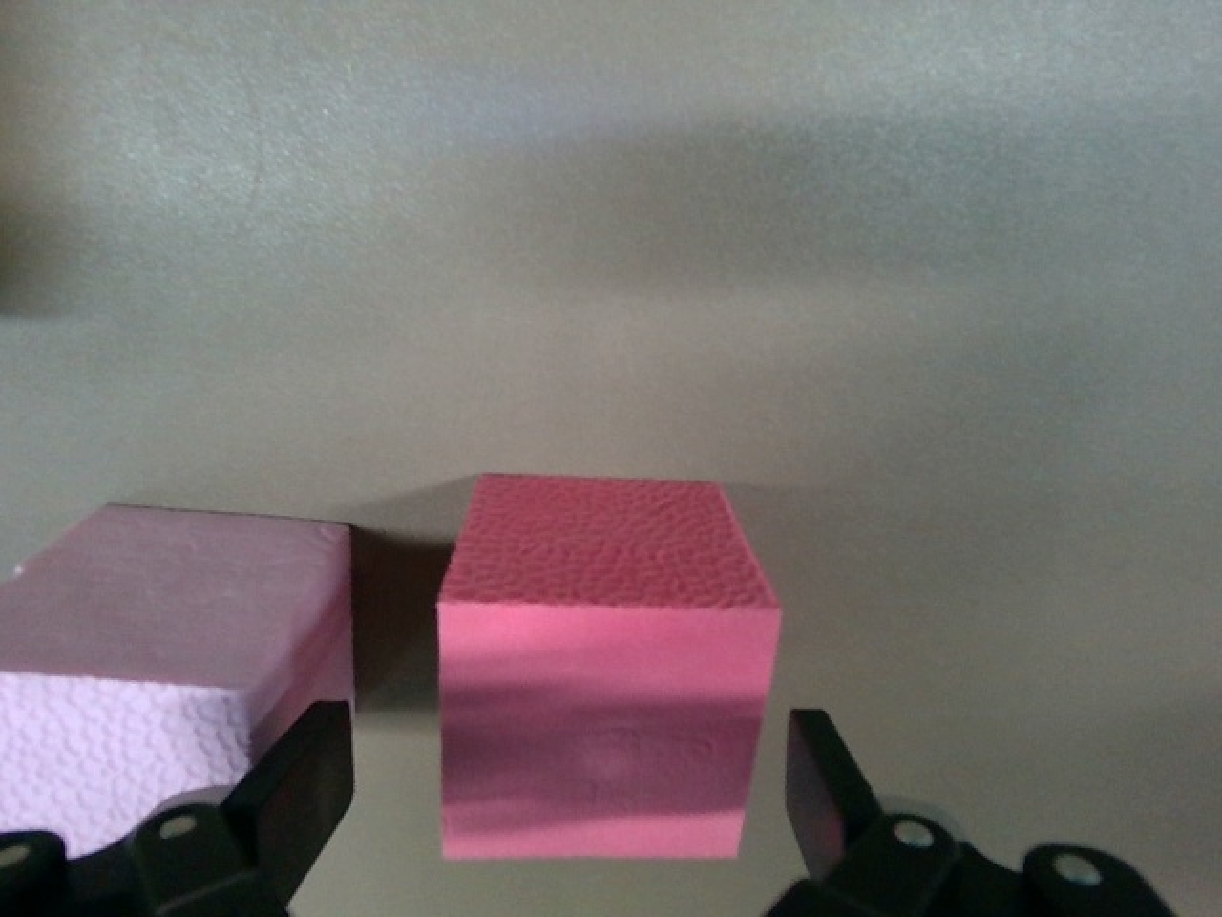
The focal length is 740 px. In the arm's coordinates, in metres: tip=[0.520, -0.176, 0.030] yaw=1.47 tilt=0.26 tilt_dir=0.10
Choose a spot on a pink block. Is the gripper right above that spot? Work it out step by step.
Pink block: pixel (172, 648)
Where the gripper would land: (570, 746)
Offset right in the picture ≈ -0.070 m
Offset up in the picture ≈ 0.039 m
Picture right, in the arm's axes = (cos(yaw), sin(yaw)) = (cos(1.47), sin(1.47)) = (0.101, 0.995)
Picture up, in the arm's axes = (-sin(yaw), cos(yaw)) = (-0.995, 0.101)
Move = offset right · picture right + offset up · picture up = -0.070 · (0.101, 0.995) + 0.039 · (-0.995, 0.101) = (-0.046, -0.066) m
New position = tip + move = (0.520, -0.176) + (-0.046, -0.066) = (0.474, -0.242) m
Length of the move = √((-0.046)² + (-0.066)²) = 0.080 m
Lined up (within 0.02 m)? 0.080 ≥ 0.02, so no
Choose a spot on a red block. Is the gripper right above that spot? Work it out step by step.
Red block: pixel (610, 707)
Where the gripper would land: (570, 746)
Offset right in the picture ≈ 0.008 m
Offset up in the picture ≈ 0.027 m
Picture right, in the arm's axes = (cos(yaw), sin(yaw)) = (cos(1.47), sin(1.47)) = (0.101, 0.995)
Picture up, in the arm's axes = (-sin(yaw), cos(yaw)) = (-0.995, 0.101)
Move = offset right · picture right + offset up · picture up = 0.008 · (0.101, 0.995) + 0.027 · (-0.995, 0.101) = (-0.026, 0.011) m
New position = tip + move = (0.520, -0.176) + (-0.026, 0.011) = (0.494, -0.165) m
Length of the move = √((-0.026)² + 0.011²) = 0.028 m
Lined up (within 0.02 m)? 0.028 ≥ 0.02, so no
